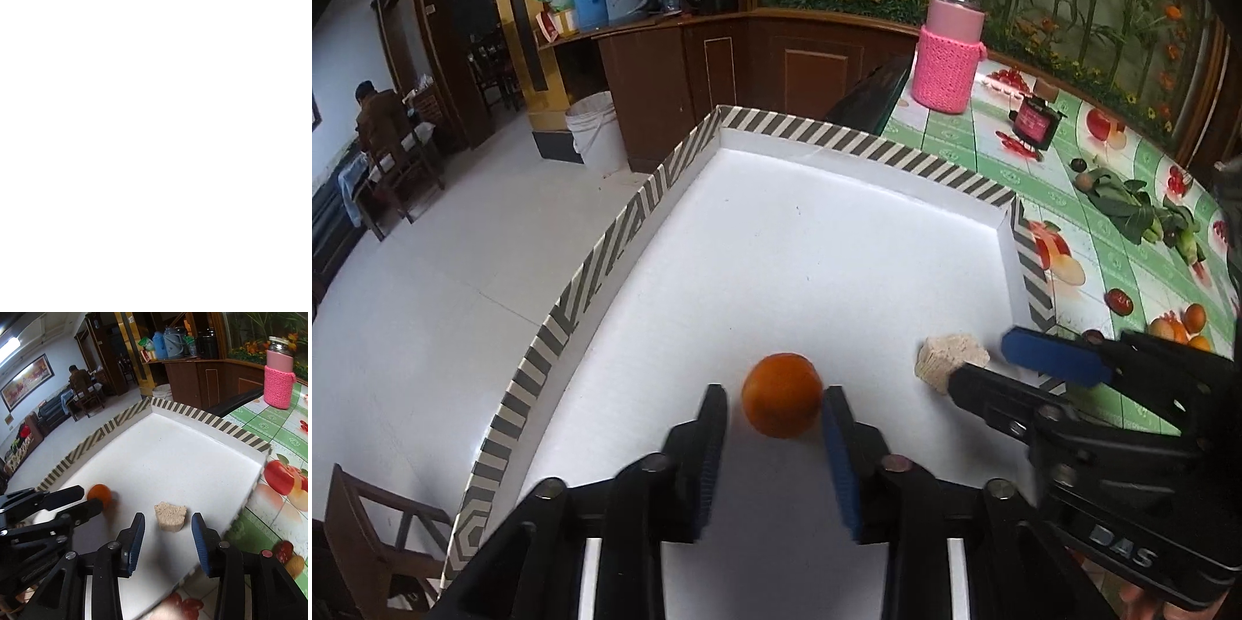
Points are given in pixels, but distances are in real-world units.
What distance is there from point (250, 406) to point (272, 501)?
240mm

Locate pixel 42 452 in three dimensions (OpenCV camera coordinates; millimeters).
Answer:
(-2557, -373, 2620)

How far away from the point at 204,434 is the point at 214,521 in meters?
0.13

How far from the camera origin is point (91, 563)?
6.2cm

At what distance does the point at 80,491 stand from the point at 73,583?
127mm

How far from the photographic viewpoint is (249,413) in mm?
246

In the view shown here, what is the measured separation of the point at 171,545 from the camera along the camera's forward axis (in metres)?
0.13

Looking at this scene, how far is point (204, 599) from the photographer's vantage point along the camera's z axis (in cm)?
8.3

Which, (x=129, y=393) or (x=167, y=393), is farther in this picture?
(x=129, y=393)

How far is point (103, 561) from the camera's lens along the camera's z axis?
59 mm

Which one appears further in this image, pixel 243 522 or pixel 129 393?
pixel 129 393

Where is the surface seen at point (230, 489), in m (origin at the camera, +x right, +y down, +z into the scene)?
(0.087, 0.025, 0.148)

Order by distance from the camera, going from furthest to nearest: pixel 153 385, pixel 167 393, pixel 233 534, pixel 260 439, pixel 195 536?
1. pixel 153 385
2. pixel 167 393
3. pixel 260 439
4. pixel 233 534
5. pixel 195 536

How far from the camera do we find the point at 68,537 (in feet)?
0.28

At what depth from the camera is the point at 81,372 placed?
229.2 cm

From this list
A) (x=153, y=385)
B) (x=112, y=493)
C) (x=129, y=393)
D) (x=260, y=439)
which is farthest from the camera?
(x=129, y=393)

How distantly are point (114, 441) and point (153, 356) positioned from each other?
166.3cm

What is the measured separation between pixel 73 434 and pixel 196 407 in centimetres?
222.4

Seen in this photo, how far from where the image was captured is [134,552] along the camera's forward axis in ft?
0.25

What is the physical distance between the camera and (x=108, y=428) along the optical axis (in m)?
0.23

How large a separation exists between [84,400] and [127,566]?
3279mm

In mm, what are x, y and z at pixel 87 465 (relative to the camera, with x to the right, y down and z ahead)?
(-110, -2, 226)

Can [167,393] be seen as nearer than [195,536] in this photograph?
No
